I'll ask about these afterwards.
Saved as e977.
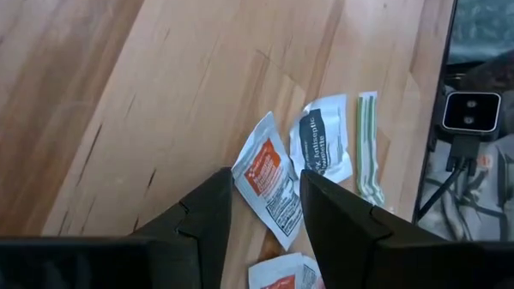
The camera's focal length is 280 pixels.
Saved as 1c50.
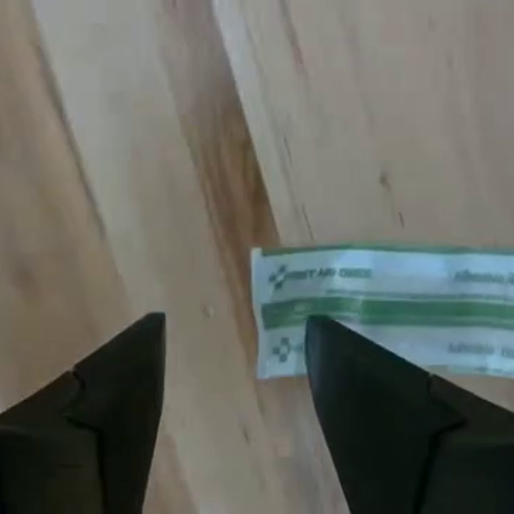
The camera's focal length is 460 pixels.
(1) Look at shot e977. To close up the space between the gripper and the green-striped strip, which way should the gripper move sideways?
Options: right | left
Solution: right
